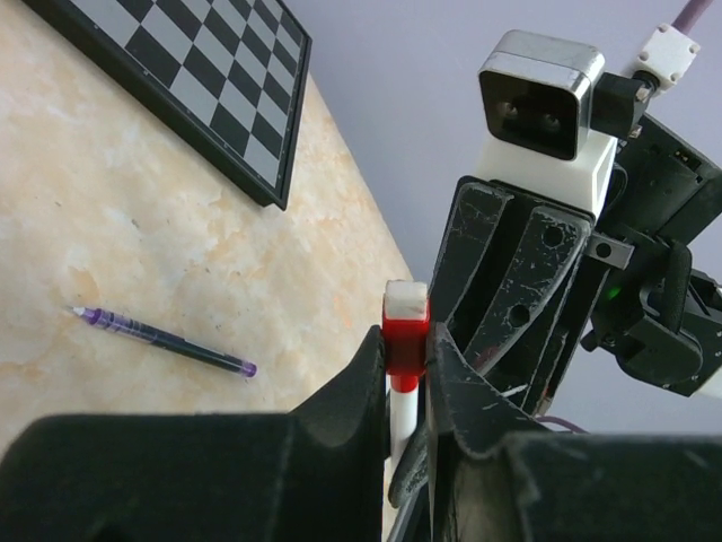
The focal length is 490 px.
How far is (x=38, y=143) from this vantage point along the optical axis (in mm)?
282

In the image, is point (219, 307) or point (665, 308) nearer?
point (665, 308)

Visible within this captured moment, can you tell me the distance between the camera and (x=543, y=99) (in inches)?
6.91

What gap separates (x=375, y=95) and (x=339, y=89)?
0.175ft

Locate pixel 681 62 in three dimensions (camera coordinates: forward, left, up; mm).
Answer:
(171, -121, 79)

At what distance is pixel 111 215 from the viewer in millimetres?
302

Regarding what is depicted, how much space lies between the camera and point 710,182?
9.11 inches

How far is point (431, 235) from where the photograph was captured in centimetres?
68.9

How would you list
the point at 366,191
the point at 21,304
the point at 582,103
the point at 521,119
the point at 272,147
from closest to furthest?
the point at 582,103 → the point at 521,119 → the point at 21,304 → the point at 272,147 → the point at 366,191

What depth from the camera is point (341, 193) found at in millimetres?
579

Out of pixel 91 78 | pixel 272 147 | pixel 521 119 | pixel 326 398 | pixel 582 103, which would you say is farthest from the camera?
pixel 272 147

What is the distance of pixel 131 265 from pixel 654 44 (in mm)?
288

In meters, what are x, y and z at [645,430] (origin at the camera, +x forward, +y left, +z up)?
(0.667, -0.414, -0.233)

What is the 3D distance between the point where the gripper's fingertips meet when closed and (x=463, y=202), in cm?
7.6

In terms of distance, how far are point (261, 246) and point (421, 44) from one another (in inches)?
15.17

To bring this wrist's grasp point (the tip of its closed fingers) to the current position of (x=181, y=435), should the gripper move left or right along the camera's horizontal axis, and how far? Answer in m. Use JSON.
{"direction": "left", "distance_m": 0.028}

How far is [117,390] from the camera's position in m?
0.26

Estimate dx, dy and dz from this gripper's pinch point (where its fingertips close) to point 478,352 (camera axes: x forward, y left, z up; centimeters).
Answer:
(3.4, -3.0, -1.2)

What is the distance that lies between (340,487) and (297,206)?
0.44 m

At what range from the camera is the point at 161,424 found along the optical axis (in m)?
0.04

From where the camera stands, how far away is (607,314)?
27.1 centimetres

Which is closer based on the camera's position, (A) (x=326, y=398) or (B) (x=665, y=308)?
(A) (x=326, y=398)

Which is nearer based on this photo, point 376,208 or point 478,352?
point 478,352

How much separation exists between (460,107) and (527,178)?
0.46 metres

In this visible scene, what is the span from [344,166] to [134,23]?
0.972ft

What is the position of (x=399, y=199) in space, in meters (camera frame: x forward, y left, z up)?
(0.697, -0.057, 0.102)

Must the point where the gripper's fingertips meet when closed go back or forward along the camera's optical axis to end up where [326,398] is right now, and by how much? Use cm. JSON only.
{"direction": "back", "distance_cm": 5.8}
